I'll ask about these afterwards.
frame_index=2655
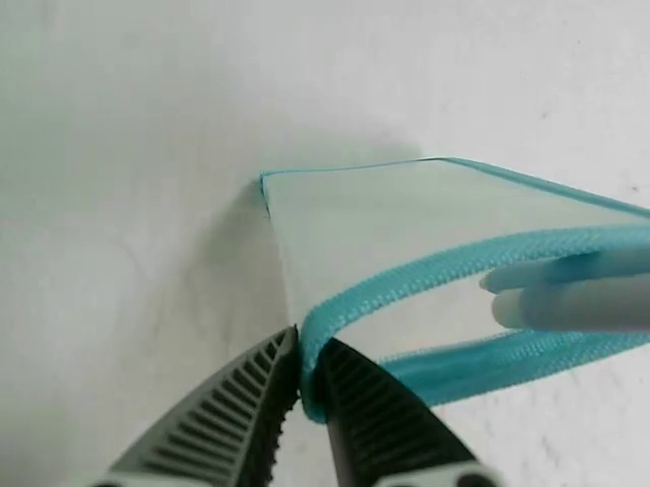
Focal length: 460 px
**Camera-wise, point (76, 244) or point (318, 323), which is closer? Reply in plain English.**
Point (318, 323) is closest.

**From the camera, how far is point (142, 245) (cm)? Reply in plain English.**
Estimated at 29.8 centimetres.

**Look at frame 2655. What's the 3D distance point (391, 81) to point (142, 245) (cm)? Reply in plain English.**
It comes to 20.9 centimetres.

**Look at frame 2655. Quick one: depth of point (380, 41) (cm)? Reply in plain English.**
That's 34.1 centimetres.

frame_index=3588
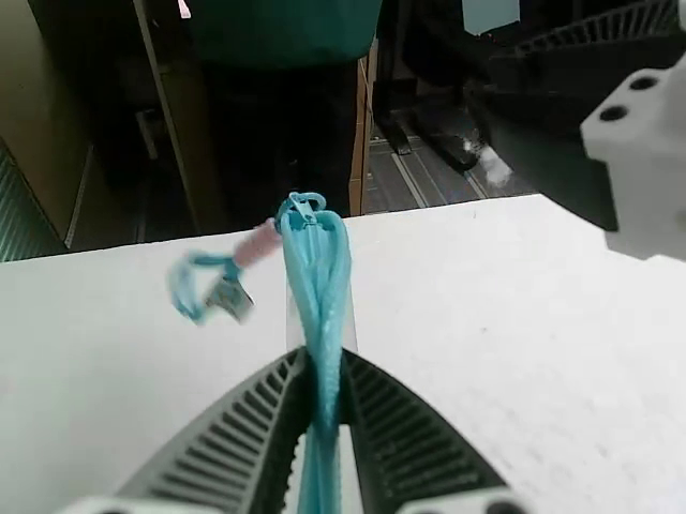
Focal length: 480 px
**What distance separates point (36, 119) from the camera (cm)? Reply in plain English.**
I'd say 119.3 centimetres.

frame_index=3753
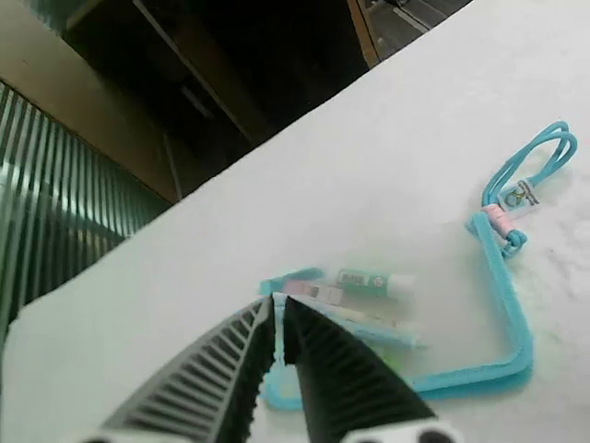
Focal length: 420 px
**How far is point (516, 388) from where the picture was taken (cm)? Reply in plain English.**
It's roughly 28.1 centimetres from the lens.

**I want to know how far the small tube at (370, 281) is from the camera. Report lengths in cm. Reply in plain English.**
Somewhere near 37.6 centimetres.

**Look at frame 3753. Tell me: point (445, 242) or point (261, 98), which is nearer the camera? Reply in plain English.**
point (445, 242)

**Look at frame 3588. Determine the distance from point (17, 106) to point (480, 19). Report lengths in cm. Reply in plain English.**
Approximately 191.0 centimetres.

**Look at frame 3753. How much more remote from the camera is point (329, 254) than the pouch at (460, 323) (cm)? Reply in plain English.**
Point (329, 254) sits 9.4 centimetres further back.

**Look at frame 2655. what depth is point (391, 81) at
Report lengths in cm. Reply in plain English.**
33.7 centimetres or so.

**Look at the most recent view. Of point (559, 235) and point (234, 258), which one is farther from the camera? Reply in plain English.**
Farther: point (234, 258)

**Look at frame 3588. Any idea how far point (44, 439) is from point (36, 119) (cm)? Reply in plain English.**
About 107.9 centimetres.

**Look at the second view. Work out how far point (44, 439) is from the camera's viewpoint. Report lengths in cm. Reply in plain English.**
About 38.0 centimetres.

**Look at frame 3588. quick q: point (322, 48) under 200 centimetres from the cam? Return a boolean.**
True

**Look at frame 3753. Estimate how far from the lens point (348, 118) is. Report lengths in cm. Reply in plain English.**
The depth is 49.6 centimetres.

